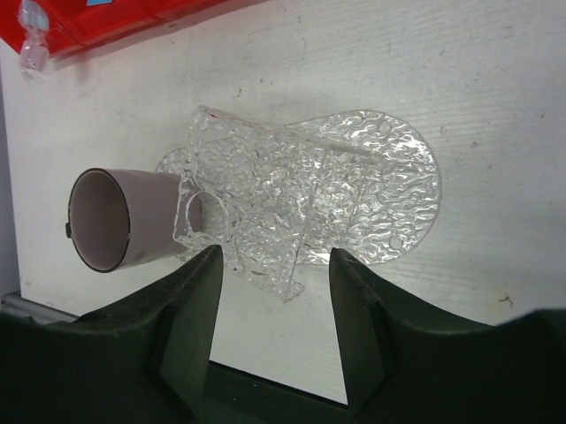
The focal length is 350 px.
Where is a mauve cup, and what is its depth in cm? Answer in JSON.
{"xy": [110, 225], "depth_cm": 33.6}
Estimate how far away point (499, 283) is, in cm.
22.0
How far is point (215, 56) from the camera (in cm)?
32.3
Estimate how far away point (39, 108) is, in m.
0.494
